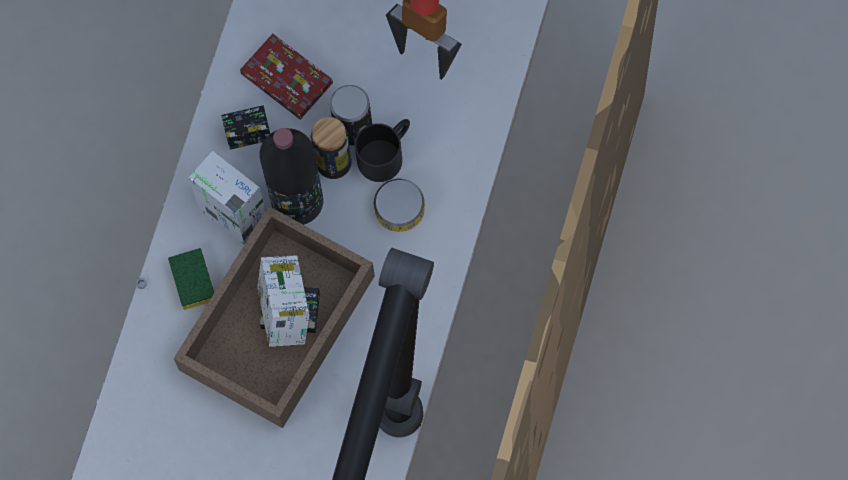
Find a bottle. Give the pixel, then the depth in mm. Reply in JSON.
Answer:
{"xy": [292, 174], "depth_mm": 4142}

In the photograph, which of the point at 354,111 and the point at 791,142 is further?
the point at 791,142

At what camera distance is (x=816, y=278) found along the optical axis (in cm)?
511.6

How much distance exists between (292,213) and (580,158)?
1.050 metres

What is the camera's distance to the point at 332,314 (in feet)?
13.915

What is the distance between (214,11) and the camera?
5.327 m

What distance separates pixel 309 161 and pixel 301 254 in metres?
0.251

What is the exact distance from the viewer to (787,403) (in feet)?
16.533

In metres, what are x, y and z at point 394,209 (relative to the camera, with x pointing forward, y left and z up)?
(4.337, 0.049, 0.051)

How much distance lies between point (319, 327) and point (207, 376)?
0.216 metres

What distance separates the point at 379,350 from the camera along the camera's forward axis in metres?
3.759

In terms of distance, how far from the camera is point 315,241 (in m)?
4.286

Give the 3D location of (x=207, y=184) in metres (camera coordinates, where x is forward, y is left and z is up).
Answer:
(4.219, 0.351, 0.090)

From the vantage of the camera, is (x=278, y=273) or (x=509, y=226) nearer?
(x=278, y=273)

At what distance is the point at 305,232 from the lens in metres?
4.286

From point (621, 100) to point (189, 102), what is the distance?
1156 millimetres

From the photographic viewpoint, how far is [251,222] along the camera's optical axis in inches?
169.54

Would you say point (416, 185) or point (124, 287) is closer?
point (416, 185)

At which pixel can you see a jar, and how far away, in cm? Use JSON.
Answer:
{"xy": [331, 147], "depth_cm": 425.2}
